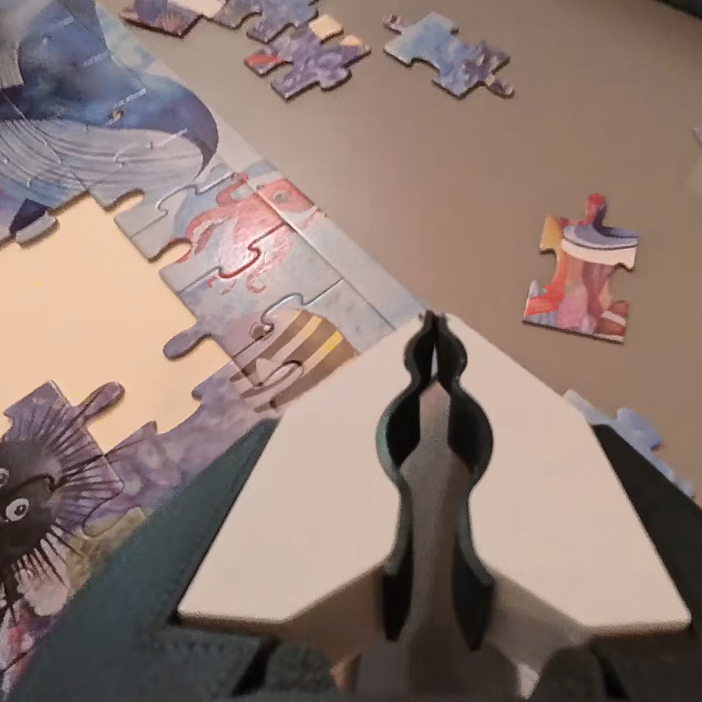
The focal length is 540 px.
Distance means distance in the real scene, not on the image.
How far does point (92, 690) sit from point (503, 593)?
0.153 feet

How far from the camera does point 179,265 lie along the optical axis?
21.2cm

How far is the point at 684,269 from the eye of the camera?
0.177 metres

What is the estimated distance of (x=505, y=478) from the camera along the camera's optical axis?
8.0 cm

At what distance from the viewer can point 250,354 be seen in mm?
190

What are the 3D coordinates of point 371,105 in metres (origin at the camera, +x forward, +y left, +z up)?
(0.237, -0.012, 0.104)

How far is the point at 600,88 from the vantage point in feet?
0.731

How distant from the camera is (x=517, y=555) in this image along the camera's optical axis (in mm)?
68

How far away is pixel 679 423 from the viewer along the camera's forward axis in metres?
0.154

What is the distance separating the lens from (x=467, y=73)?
0.235 meters

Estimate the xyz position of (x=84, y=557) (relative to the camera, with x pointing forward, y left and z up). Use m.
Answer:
(0.168, 0.073, -0.059)

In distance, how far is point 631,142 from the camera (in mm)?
207

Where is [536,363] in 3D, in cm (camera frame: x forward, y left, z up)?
(17.1, -6.2, -0.4)
